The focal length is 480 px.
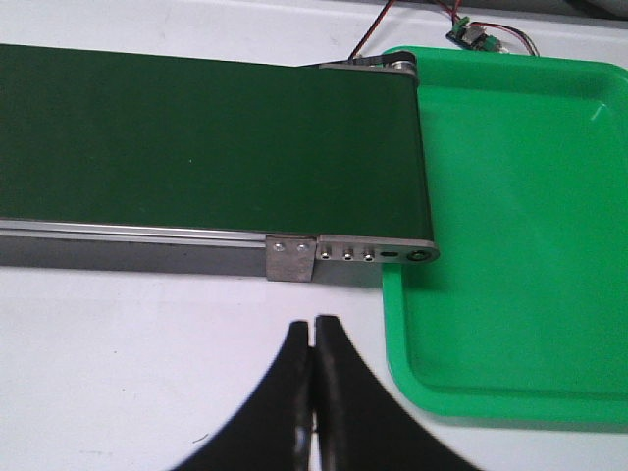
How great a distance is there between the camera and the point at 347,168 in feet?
1.09

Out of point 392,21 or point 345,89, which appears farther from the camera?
point 392,21

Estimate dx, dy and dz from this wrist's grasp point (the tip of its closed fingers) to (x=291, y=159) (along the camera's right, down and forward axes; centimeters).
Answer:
(-1.6, -7.6, 21.6)

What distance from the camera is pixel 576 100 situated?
18.76 inches

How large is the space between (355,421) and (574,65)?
19.36 inches

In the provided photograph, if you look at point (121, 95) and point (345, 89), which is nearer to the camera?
point (121, 95)

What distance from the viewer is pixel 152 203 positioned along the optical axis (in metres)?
0.31

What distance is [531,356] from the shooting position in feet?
1.12

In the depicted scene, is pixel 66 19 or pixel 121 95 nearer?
pixel 121 95

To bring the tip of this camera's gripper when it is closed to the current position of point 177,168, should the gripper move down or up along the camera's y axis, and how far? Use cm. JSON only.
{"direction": "up", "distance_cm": 6.9}

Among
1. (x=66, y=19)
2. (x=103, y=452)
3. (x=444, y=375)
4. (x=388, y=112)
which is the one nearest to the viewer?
(x=103, y=452)

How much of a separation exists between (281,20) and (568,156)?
0.31 m

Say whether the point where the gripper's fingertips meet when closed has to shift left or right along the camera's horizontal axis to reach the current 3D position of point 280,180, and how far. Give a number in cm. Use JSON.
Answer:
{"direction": "left", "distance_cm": 2.3}

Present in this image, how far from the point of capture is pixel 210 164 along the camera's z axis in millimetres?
324

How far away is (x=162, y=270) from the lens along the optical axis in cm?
35.9

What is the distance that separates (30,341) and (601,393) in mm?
386

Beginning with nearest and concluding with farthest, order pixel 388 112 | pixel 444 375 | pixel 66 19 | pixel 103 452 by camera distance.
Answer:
1. pixel 103 452
2. pixel 444 375
3. pixel 388 112
4. pixel 66 19

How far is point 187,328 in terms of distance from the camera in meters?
0.34

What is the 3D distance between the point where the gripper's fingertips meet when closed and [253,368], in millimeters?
228

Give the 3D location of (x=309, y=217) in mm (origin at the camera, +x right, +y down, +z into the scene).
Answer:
(-1, -4, 311)

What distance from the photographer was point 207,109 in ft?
1.14

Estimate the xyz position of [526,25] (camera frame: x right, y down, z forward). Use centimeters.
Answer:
(23.7, -21.8, 53.5)

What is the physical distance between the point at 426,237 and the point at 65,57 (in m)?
0.29

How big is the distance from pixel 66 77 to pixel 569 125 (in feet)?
1.43

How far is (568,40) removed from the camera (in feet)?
1.74

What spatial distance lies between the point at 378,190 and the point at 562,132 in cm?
23.8

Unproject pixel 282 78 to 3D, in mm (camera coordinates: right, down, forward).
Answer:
(-22, -111, 369)
